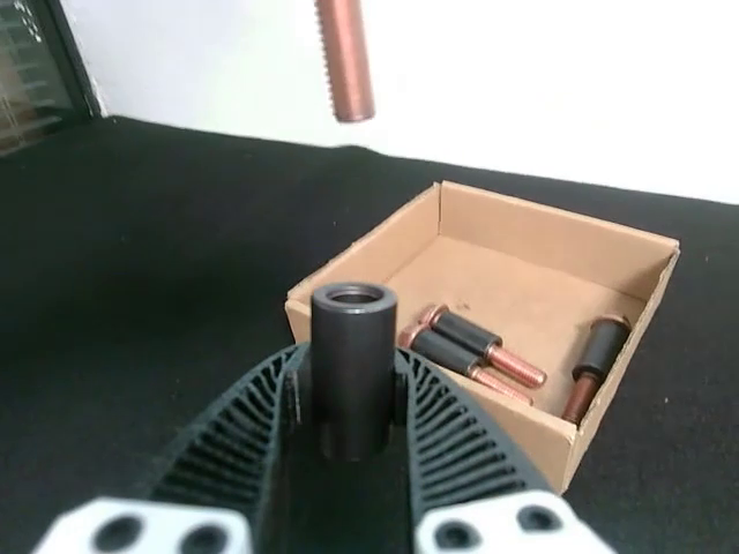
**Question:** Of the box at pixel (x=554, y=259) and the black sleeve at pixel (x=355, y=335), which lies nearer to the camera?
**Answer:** black sleeve

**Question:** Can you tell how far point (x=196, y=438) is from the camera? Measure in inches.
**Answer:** 3.7

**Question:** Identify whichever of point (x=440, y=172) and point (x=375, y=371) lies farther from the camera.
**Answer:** point (x=440, y=172)

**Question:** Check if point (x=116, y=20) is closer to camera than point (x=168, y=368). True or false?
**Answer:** False.

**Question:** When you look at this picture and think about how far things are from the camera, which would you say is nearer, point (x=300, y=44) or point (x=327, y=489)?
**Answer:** point (x=327, y=489)

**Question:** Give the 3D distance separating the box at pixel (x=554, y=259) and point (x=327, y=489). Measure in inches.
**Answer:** 7.8

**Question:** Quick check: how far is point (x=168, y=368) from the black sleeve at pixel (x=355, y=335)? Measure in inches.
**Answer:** 9.3

